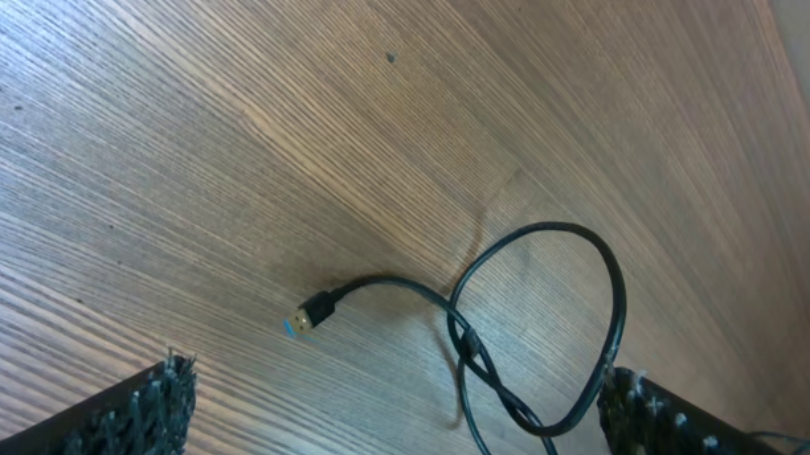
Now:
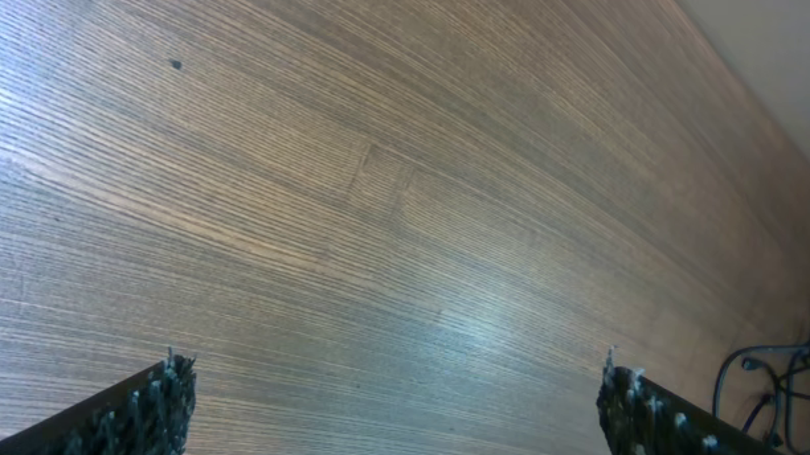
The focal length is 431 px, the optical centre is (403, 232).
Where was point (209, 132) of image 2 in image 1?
[397, 124]
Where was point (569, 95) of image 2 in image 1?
[686, 162]
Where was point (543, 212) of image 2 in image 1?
[632, 262]
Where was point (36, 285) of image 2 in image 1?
[230, 224]
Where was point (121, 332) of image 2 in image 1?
[280, 281]
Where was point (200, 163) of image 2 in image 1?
[383, 149]
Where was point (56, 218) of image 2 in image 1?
[261, 170]
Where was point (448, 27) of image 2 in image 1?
[608, 76]
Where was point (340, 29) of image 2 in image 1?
[524, 58]
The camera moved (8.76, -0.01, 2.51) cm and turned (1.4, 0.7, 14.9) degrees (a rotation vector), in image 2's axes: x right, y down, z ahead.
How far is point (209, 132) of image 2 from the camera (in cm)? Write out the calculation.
Match in image 1: (397, 124)
Lens distortion: small
Corrected for the turn = (397, 124) rotated by (-1.4, -0.7, -14.9) degrees = (366, 141)
Disparity in x = 366 - 209 = 157 px
Pixels from centre = 366 - 403 = -37 px
Depth = (focal length * move right - pixels from centre * move ahead) / disparity = (431 * 8.76 - (-37) * 2.51) / 157 = (3775.56 - (-92.87)) / 157 = 3868.43 / 157 = 24.6 cm
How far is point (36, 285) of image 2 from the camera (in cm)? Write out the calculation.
Match in image 1: (230, 224)
Lens distortion: small
Corrected for the turn = (230, 224) rotated by (-1.4, -0.7, -14.9) degrees = (229, 280)
Disparity in x = 229 - 36 = 193 px
Pixels from centre = 229 - 403 = -174 px
Depth = (focal length * move right - pixels from centre * move ahead) / disparity = (431 * 8.76 - (-174) * 2.51) / 193 = (3775.56 - (-436.74)) / 193 = 4212.3 / 193 = 21.8 cm
